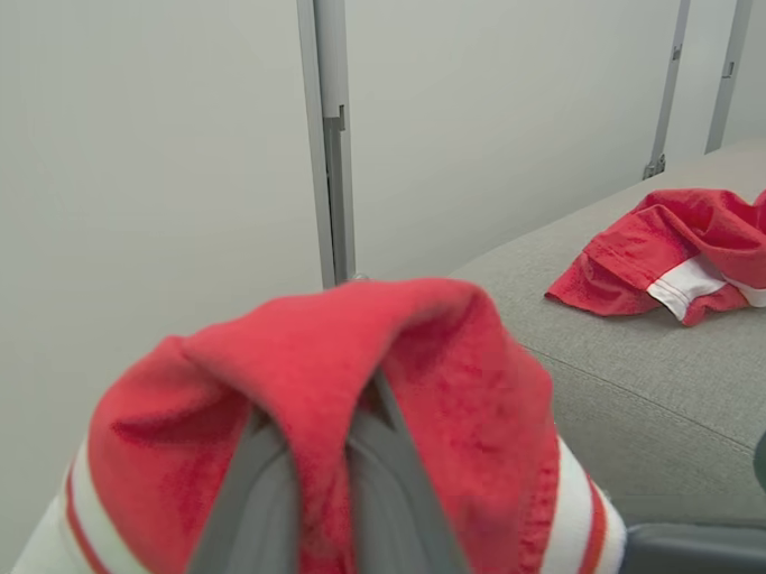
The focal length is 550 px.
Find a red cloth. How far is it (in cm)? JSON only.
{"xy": [759, 242], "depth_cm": 42.6}
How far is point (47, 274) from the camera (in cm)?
56.1
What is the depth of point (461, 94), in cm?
89.9
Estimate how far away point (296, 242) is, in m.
0.78
